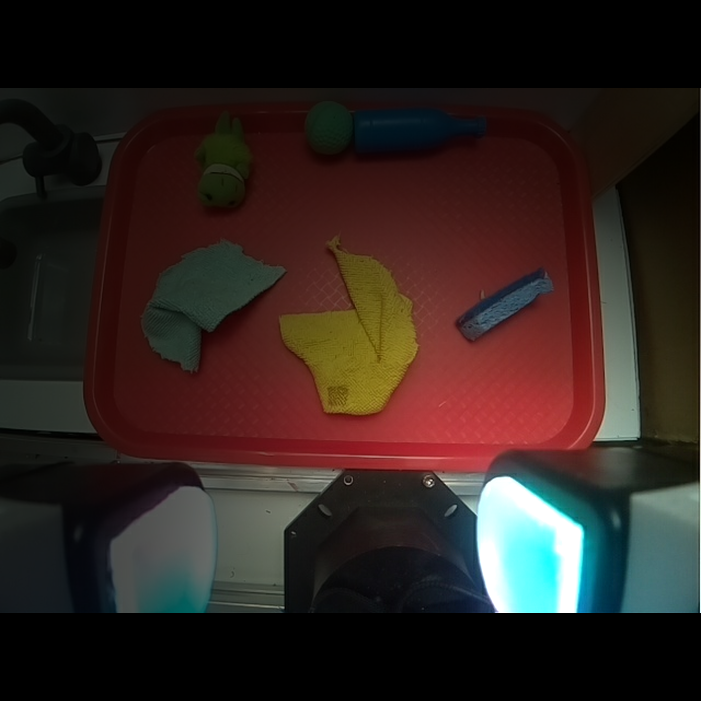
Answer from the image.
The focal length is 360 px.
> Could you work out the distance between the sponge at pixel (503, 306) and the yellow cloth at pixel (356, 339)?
Around 110 mm
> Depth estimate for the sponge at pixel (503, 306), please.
Around 260 mm
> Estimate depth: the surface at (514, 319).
Around 283 mm
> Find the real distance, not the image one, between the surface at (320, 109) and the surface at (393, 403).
Around 245 mm
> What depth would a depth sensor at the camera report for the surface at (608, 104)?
Around 244 mm
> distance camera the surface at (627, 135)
Around 233 mm
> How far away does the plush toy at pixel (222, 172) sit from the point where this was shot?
Around 283 mm
